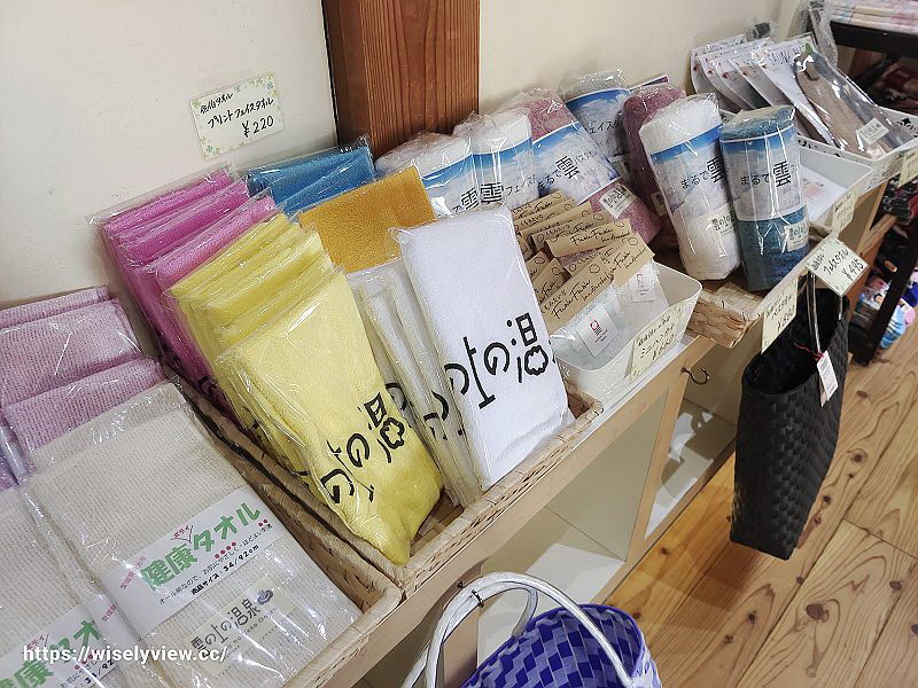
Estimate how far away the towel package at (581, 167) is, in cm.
82.6
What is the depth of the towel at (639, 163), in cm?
89.8
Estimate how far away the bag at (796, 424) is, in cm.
101.6
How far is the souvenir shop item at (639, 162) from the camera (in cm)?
89.8
